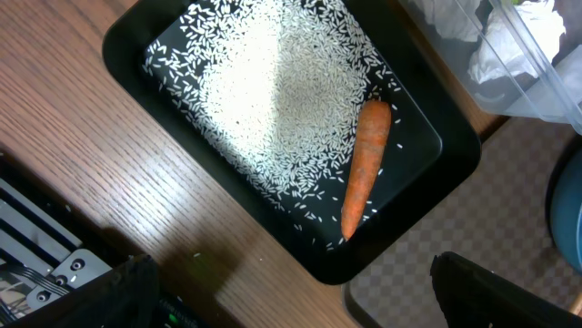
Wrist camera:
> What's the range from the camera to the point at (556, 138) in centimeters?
30.7 cm
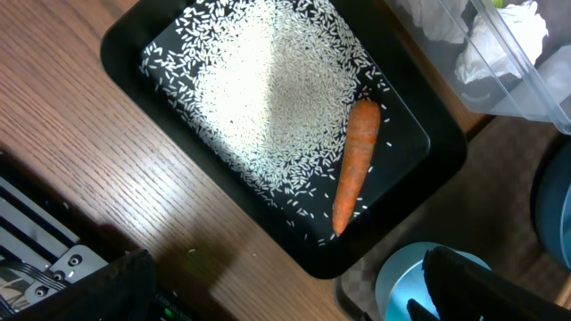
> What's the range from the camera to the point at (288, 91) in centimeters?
26.3 cm
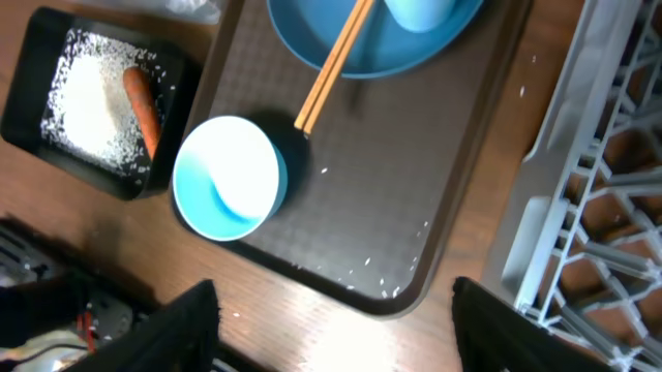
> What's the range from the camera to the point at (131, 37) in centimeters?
41.9 cm
